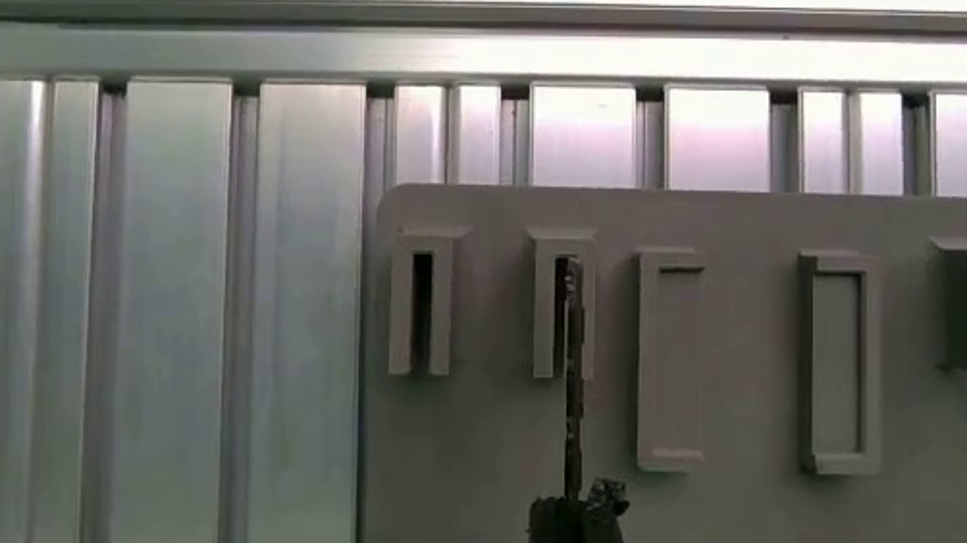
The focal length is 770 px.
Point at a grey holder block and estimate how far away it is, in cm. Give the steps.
Pixel: (838, 284)
Edges: (840, 253), (840, 474)
Apparent size = 474 − 253 = 221 px
Real size ≈ 5.9 cm
Distance from the camera = focal length × real size ÷ apparent size = 770 × 5.9 ÷ 221 = 20.6 cm
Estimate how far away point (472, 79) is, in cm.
22.3
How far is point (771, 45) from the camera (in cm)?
22.4
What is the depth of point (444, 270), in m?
0.19
